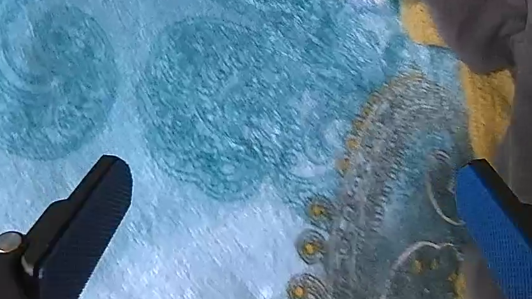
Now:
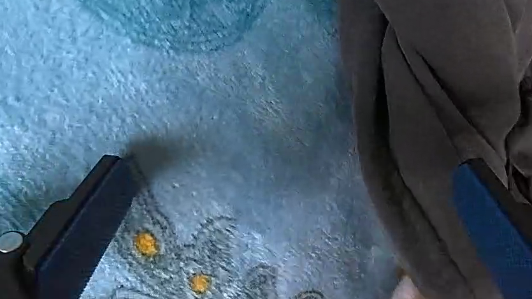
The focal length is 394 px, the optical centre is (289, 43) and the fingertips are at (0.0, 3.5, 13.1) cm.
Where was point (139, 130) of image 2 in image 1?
out of view
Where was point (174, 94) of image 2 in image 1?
[2, 178]
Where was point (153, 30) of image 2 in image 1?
out of view
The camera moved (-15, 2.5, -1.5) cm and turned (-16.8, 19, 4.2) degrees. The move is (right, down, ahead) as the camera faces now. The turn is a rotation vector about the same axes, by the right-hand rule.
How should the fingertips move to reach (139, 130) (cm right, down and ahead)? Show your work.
Match in image 1: out of view, so can't triangulate
Depth by eye ≈ 11.8 cm
Right of the camera ≈ -4.8 cm
Down from the camera ≈ 2.8 cm
From the fingertips = (right, down, depth) − fingertips = (-4.8, 2.8, 11.8) − (0.0, 3.5, 13.1) = (-4.8, -0.7, -1.3) cm
Between the fingers? maybe
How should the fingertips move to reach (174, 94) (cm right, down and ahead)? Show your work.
Match in image 1: (2, 178)
Lens distortion: too large to triangulate
Depth by eye ≈ 13.0 cm
Right of the camera = (x − centre x) × depth ÷ focal length = (174 − 289) × 13.0 ÷ 394 = -3.8 cm
Down from the camera = (y − centre y) × depth ÷ focal length = (94 − 43) × 13.0 ÷ 394 = 1.7 cm
From the fingertips = (right, down, depth) − fingertips = (-3.8, 1.7, 13.0) − (0.0, 3.5, 13.1) = (-3.8, -1.8, -0.1) cm
Between the fingers? maybe
